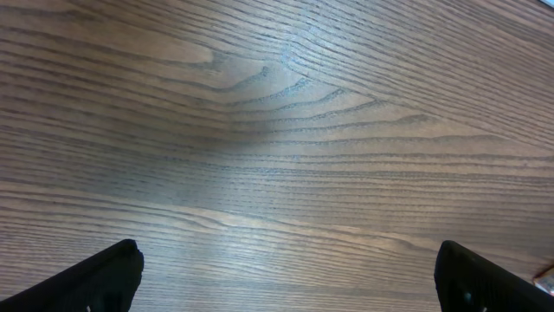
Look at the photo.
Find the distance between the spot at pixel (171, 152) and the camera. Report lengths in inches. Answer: 8.2 in.
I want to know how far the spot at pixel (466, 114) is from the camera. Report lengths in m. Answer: 0.251 m.
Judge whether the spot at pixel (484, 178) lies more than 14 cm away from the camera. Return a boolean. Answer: True
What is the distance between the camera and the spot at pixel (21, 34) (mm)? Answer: 166 mm.
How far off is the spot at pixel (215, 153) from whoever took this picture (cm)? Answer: 21.6 cm.
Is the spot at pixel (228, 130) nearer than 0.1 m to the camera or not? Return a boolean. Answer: False
